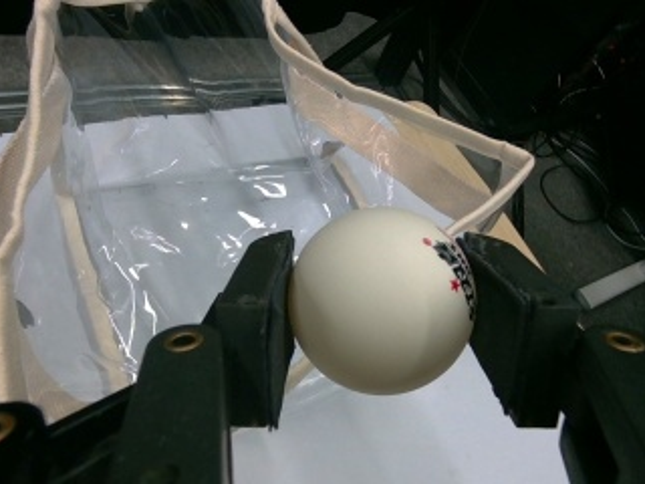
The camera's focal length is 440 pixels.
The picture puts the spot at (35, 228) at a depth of 0.3 m.
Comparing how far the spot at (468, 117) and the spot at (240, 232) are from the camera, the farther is the spot at (468, 117).
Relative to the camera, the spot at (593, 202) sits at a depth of 1.6 m.
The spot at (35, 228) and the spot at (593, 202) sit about 1.7 m from each other.
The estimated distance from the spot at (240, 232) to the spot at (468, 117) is 1.4 m.
